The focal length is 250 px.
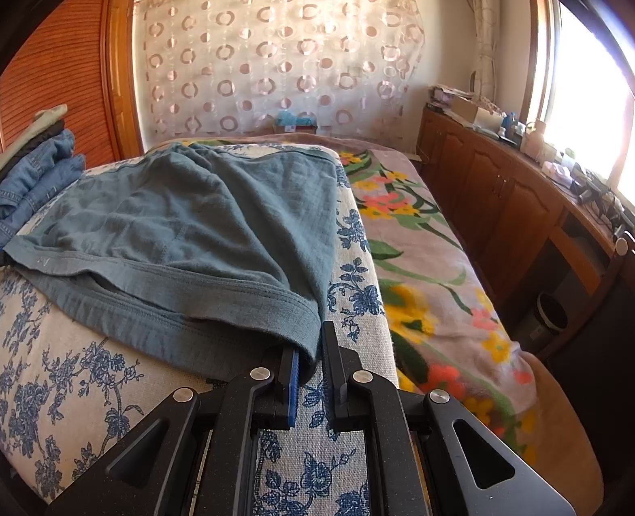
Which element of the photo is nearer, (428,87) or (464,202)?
(464,202)

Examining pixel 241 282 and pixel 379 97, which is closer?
pixel 241 282

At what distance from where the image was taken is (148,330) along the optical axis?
0.365 feet

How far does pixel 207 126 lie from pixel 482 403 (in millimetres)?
2301

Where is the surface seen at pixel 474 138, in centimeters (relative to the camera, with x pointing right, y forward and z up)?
(90.1, 110.2, 68.3)

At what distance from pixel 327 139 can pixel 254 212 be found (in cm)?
116.5

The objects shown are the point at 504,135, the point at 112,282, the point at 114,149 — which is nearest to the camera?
the point at 112,282

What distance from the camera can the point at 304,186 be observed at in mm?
229

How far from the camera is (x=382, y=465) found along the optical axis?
0.040 meters

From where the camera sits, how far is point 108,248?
0.160 m

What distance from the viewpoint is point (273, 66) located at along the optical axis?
145.2cm

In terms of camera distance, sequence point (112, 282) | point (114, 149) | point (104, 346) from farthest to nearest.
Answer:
point (114, 149) > point (112, 282) > point (104, 346)

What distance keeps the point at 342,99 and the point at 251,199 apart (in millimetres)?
1875

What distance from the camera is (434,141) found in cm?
156.7

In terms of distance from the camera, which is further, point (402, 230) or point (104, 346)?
point (402, 230)

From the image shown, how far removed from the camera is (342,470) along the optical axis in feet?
0.252

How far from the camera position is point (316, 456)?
0.082 metres

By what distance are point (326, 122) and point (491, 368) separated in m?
1.927

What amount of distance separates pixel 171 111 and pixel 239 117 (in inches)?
25.00

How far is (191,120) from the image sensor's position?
1.677 metres

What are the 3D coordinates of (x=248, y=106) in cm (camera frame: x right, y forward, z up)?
(-53.1, 165.8, 119.7)

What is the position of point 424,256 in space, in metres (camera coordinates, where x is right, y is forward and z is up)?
(0.270, 0.593, 0.003)

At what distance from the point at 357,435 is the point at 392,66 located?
2.087 meters
